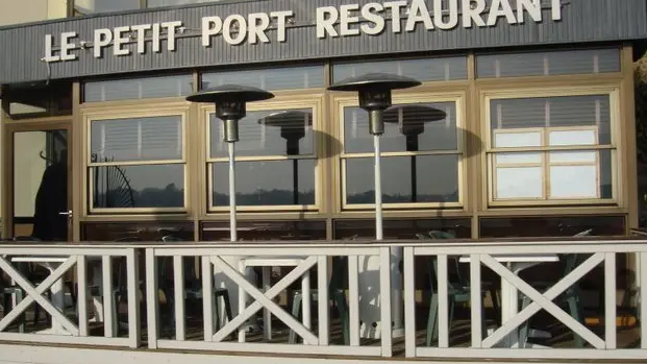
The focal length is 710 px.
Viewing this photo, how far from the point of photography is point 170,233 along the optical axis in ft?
24.4

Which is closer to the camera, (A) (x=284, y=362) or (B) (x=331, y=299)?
(A) (x=284, y=362)

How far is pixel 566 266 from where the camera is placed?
592 cm

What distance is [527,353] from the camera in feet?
15.8

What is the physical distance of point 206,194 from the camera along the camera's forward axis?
7.26m

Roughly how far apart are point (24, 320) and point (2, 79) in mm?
2840

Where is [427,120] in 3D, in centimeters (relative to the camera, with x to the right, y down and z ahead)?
(101, -59, 685)

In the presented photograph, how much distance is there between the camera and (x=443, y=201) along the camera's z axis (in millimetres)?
6796

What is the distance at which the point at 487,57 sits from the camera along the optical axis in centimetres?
674

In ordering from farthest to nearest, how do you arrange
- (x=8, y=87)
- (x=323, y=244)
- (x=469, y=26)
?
(x=8, y=87)
(x=469, y=26)
(x=323, y=244)

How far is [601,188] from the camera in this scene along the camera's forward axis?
654 cm

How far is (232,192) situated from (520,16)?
3073mm

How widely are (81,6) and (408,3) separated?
382 centimetres

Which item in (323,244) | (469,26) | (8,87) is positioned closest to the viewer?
(323,244)

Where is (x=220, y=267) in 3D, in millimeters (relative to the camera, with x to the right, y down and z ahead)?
(-771, 639, 5274)

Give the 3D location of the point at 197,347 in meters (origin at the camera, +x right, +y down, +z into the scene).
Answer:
(-0.96, 1.26, 5.34)

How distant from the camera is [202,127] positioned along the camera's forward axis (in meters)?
7.29

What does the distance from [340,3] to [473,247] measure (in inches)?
119

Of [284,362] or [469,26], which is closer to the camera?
[284,362]

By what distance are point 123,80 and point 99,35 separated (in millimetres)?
518

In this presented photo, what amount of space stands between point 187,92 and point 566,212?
395 centimetres

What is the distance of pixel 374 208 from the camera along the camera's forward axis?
22.6ft

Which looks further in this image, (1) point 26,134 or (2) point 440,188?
(1) point 26,134
